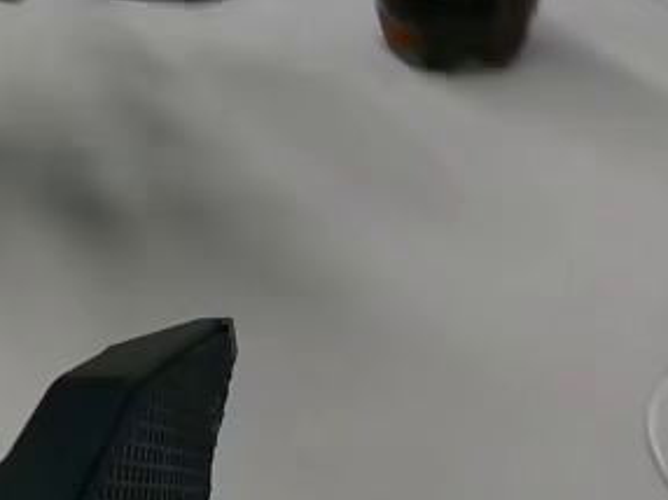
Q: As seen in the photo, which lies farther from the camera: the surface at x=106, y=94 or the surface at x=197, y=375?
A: My answer is the surface at x=106, y=94.
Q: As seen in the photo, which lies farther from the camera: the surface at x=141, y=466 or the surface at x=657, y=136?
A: My answer is the surface at x=657, y=136.
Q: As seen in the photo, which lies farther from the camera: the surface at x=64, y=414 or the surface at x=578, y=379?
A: My answer is the surface at x=578, y=379.
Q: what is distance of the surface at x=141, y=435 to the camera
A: About 7.7cm.
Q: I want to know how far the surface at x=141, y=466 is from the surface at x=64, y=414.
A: Best guess: 0.7cm.
